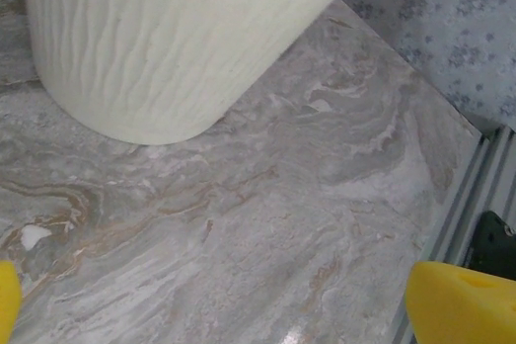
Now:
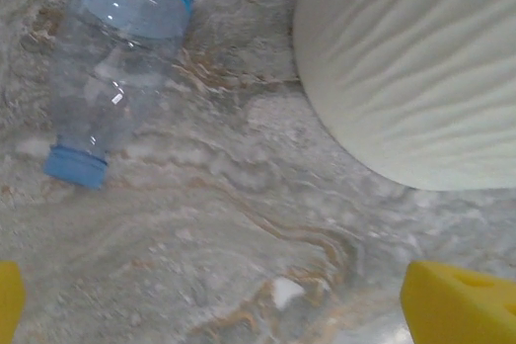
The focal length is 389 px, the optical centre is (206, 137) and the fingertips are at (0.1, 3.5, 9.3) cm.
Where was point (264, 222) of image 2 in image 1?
[12, 185]
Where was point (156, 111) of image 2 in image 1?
out of view
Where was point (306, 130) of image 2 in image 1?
[47, 114]
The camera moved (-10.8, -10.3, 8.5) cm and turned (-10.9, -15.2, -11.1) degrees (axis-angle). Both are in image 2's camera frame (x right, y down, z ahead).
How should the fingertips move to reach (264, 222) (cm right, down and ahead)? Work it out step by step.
In image 1: (12, 185)
Lens distortion: small
Without the rotation = (12, 185) rotated by (10.9, 15.2, 11.1) degrees = (129, 84)
Parallax in y = 84 - 222 = -138 px
Pixels from centre = 84 - 137 = -53 px
Depth = (focal length * move down - pixels from centre * move ahead) / parallax = (389 * (-10.3) - (-53) * 8.5) / (-138) = (-4006.7 - (-450.5)) / (-138) = -3556.2 / (-138) = 25.8 cm
Right of the camera = (x - centre x) * depth / focal length = (264 - 206) * 25.8 / 389 = 3.8 cm
Down from the camera = (y - centre y) * depth / focal length = (222 - 137) * 25.8 / 389 = 5.6 cm
From the fingertips = (right, down, depth) - fingertips = (3.8, 5.6, 25.8) - (0.1, 3.5, 9.3) = (3.7, 2.1, 16.5) cm
Would the fingertips close on that exact spot? no
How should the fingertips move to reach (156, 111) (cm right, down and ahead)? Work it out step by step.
In image 1: out of view, so can't triangulate
Estimated depth ~ 26.2 cm
Right of the camera = (x - centre x) * depth / focal length = (156 - 206) * 26.2 / 389 = -3.4 cm
Down from the camera = (y - centre y) * depth / focal length = (111 - 137) * 26.2 / 389 = -1.8 cm
From the fingertips = (right, down, depth) - fingertips = (-3.4, -1.8, 26.2) - (0.1, 3.5, 9.3) = (-3.5, -5.3, 16.9) cm
Would the fingertips close on that exact spot? no
